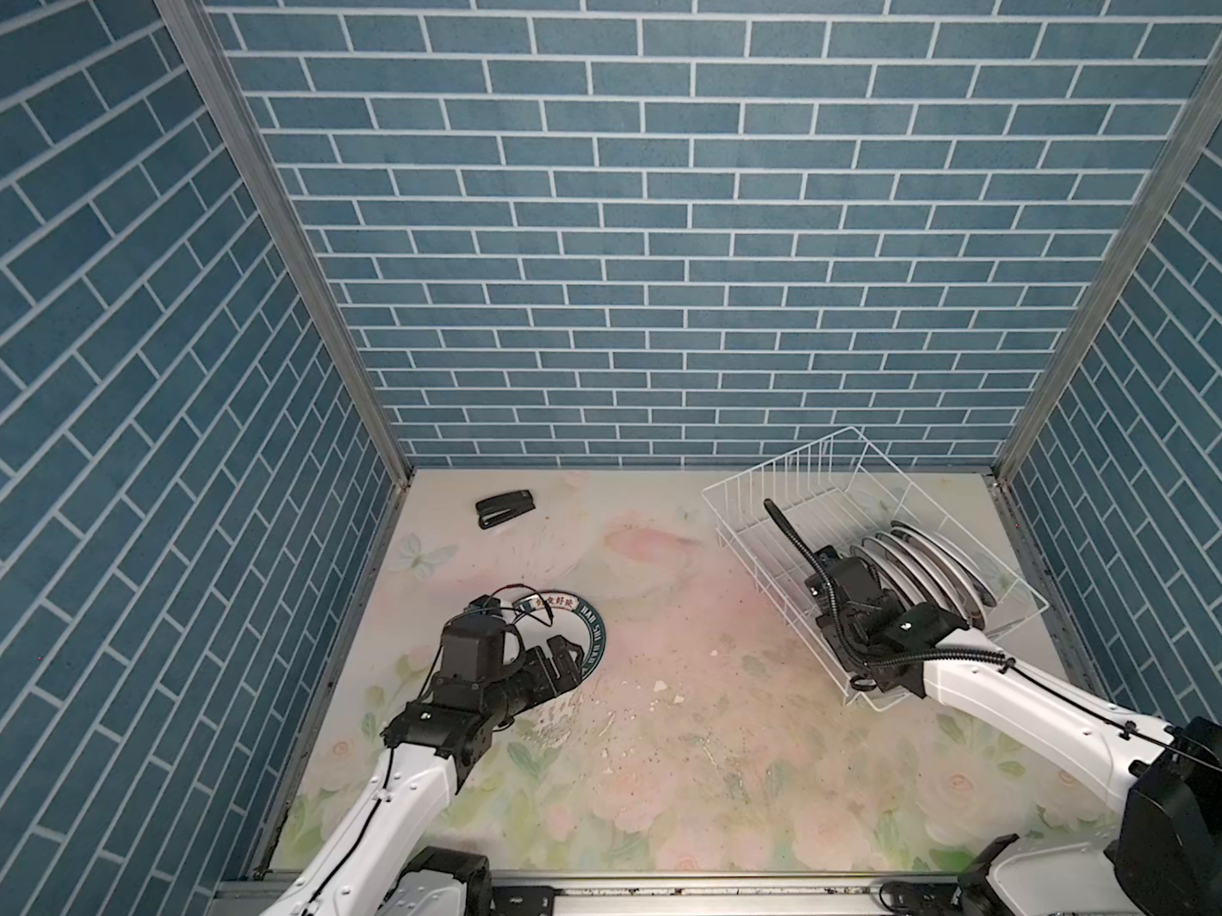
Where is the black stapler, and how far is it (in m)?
(495, 510), 1.130 m
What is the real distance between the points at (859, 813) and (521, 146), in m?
0.980
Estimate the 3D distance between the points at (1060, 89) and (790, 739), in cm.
90.4
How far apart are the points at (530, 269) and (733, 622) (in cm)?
63.4
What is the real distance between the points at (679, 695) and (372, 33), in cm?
91.8
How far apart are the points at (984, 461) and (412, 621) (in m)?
1.109
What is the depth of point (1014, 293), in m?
0.990
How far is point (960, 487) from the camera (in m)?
1.234
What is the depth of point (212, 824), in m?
0.765
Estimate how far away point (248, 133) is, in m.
0.793
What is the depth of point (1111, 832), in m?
0.528
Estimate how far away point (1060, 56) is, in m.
0.754
